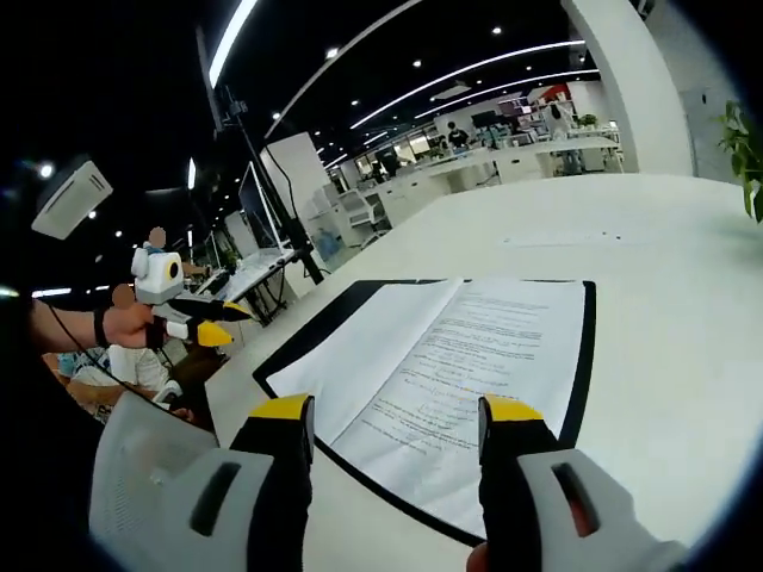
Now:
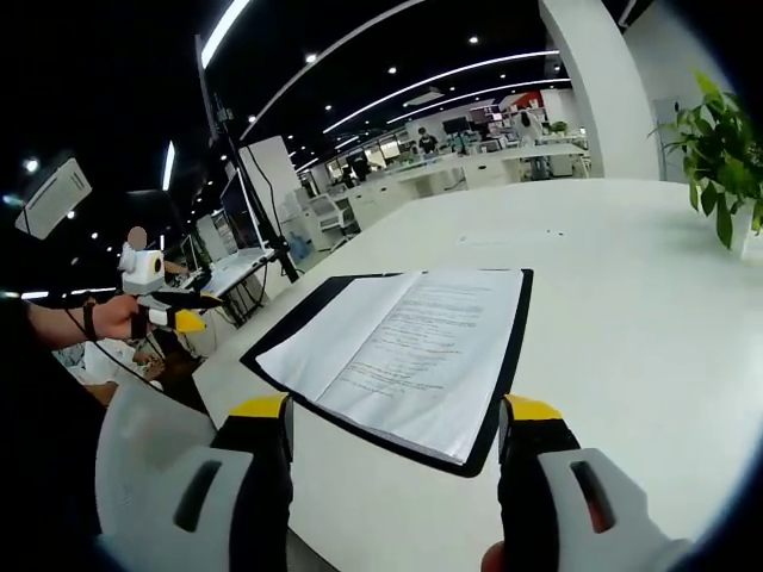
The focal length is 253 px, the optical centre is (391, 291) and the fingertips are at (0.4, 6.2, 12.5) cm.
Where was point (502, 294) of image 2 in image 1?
[563, 315]
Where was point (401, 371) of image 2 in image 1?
[438, 418]
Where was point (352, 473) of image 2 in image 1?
[372, 541]
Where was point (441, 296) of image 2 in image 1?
[489, 314]
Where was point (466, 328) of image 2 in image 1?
[523, 361]
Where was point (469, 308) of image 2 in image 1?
[524, 332]
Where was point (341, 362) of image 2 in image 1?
[364, 397]
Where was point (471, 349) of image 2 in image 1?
[529, 392]
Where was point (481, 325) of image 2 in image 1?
[540, 358]
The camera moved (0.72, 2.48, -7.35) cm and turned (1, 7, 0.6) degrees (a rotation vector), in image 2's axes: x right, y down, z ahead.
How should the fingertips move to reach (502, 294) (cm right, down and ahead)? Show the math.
In image 1: (563, 315)
Lens distortion: too large to triangulate
Estimated depth ≈ 33.0 cm
Right of the camera ≈ 15.6 cm
Down from the camera ≈ 0.4 cm
From the fingertips = (right, down, depth) - fingertips = (15.6, 0.4, 33.0) - (0.4, 6.2, 12.5) = (15.2, -5.8, 20.5) cm
Between the fingers? no
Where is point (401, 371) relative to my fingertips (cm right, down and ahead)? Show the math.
In image 1: (438, 418)
Lens distortion: too large to triangulate
Estimated depth ≈ 27.6 cm
Right of the camera ≈ 1.1 cm
Down from the camera ≈ 9.0 cm
From the fingertips = (right, down, depth) - fingertips = (1.1, 9.0, 27.6) - (0.4, 6.2, 12.5) = (0.7, 2.8, 15.1) cm
Between the fingers? no
